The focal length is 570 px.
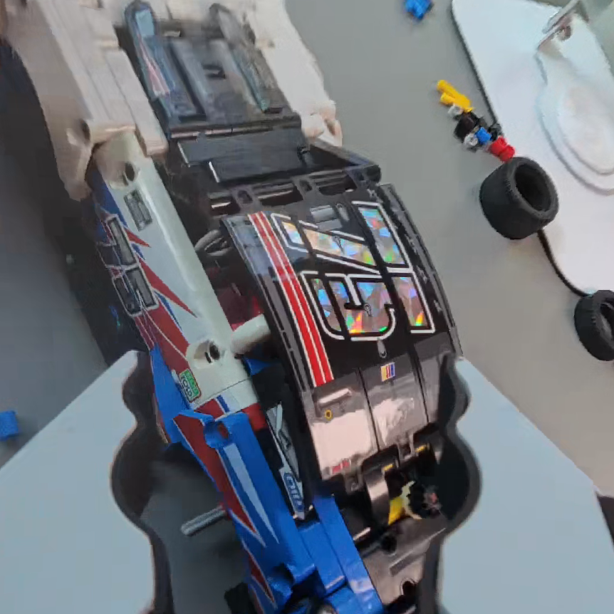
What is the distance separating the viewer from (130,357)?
12.4cm

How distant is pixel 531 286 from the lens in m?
0.351

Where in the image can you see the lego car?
(247,300)

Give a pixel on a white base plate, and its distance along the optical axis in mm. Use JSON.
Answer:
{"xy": [610, 234], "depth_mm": 408}

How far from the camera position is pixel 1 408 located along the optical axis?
0.607ft

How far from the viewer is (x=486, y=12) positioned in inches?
17.10

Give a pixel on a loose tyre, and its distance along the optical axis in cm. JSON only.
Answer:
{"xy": [517, 197], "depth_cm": 33.7}

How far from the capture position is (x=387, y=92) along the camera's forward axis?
0.352 meters
